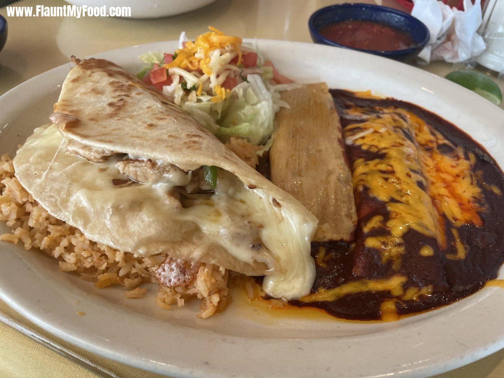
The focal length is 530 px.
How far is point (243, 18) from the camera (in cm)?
54.3
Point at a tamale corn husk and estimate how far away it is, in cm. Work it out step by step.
Pixel: (315, 161)
Edge pixels: (297, 89), (334, 238)
Apparent size = √((334 − 297)² + (238 − 89)²) = 154 px
True size ≈ 9.8 cm
Distance from the camera = focal length × true size ÷ apparent size = 530 × 9.8 ÷ 154 = 33.7 cm
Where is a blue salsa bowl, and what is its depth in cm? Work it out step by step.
Pixel: (375, 17)
Edge pixels: (311, 16), (430, 36)
Apparent size = √((430 − 311)² + (36 − 16)²) = 121 px
True size ≈ 10.5 cm
Distance from the camera = focal length × true size ÷ apparent size = 530 × 10.5 ÷ 121 = 46.0 cm
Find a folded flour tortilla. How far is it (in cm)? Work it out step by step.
Pixel: (155, 205)
Edge pixels: (39, 127), (314, 266)
Apparent size = √((314 − 39)² + (266 − 127)²) = 308 px
True size ≈ 15.8 cm
Distance from the camera = focal length × true size ÷ apparent size = 530 × 15.8 ÷ 308 = 27.2 cm
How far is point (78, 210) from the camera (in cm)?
26.7
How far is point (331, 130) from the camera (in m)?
0.359
